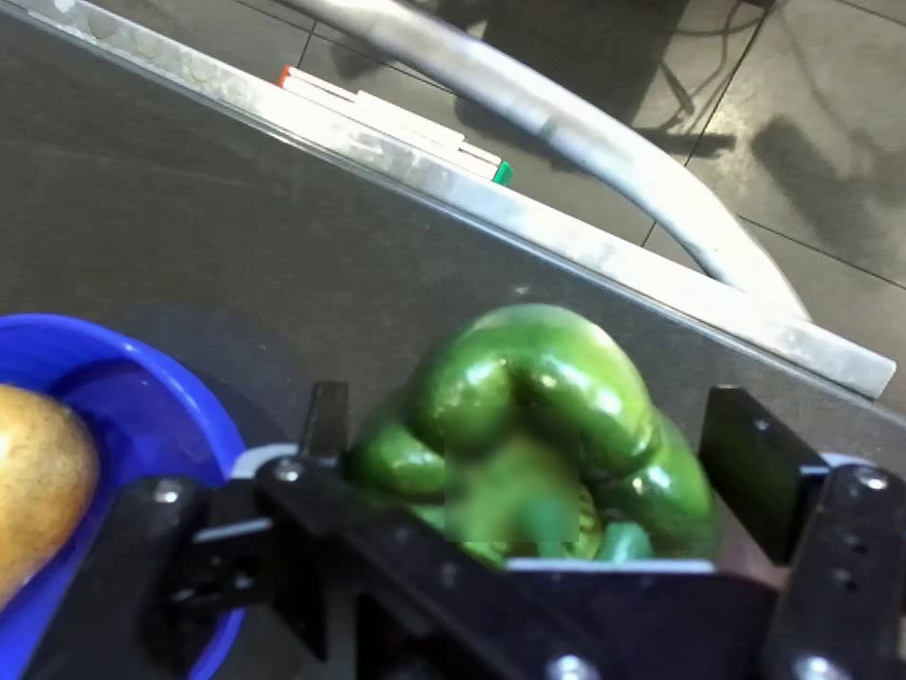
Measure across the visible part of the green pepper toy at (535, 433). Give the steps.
True size ≈ 6.7 cm
Edge pixels: (359, 436), (679, 431)
Apparent size = sqrt((679 - 359)^2 + (436 - 431)^2) = 320 px
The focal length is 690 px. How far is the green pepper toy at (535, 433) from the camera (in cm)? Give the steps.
Depth = focal length * true size / apparent size = 690 * 6.7 / 320 = 14.4 cm
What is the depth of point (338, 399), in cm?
15.1
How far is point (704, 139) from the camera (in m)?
1.027
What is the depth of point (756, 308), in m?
0.245
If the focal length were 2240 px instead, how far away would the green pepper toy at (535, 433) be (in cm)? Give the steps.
Depth = focal length * true size / apparent size = 2240 * 6.7 / 320 = 46.9 cm
